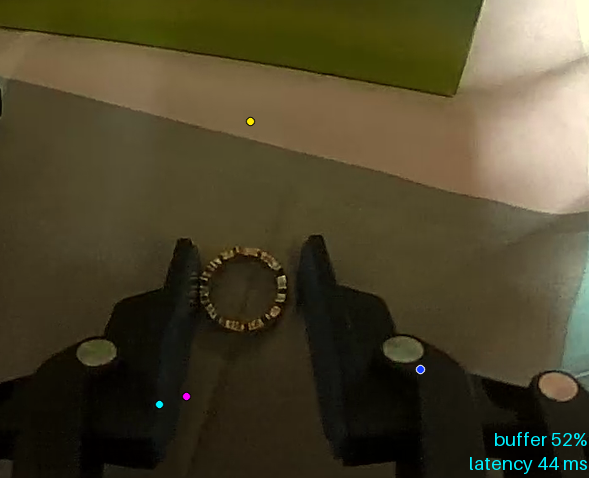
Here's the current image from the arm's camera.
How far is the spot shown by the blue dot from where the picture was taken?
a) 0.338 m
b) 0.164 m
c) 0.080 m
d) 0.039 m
c)

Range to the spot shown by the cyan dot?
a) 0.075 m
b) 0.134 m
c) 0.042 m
a)

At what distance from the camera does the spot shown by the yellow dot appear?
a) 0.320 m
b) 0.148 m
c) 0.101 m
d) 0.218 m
b)

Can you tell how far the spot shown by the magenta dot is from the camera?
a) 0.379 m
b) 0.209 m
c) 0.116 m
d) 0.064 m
c)

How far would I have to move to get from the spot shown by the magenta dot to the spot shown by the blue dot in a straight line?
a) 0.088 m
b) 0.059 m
b)

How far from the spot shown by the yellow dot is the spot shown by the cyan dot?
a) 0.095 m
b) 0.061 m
a)

